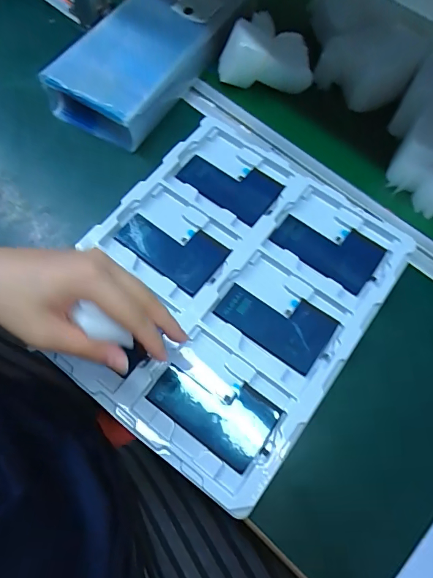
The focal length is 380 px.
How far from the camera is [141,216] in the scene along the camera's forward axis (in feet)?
1.355

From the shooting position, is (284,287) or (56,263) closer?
(56,263)

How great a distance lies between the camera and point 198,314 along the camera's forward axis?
1.205ft

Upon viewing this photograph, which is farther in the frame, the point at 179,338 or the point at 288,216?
the point at 288,216

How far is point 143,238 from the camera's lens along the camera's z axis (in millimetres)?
402

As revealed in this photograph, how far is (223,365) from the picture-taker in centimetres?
35.7

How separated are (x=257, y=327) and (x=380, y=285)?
135 mm

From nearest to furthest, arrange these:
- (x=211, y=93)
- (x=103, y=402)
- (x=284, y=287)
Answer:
(x=103, y=402) < (x=284, y=287) < (x=211, y=93)

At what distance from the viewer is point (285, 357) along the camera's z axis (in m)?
0.360

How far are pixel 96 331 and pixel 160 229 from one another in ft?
0.587

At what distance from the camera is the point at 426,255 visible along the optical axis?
1.318 ft

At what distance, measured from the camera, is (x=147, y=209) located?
1.365 ft

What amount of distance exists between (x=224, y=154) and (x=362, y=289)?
21.9 centimetres

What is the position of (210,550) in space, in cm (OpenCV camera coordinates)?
(-0.6, 27.7, 39.9)

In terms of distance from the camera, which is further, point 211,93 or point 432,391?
point 211,93

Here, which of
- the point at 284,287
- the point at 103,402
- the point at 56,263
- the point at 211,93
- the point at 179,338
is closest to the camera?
the point at 56,263

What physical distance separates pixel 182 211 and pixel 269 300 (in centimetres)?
13.8

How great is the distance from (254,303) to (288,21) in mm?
406

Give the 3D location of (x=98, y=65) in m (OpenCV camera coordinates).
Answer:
(-0.139, -0.263, 0.443)

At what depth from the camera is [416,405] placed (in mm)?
391

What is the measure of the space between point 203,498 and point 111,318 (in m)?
0.283

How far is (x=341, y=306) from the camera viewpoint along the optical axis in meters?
0.376

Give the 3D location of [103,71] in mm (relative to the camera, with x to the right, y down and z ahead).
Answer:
(-132, -254, 439)
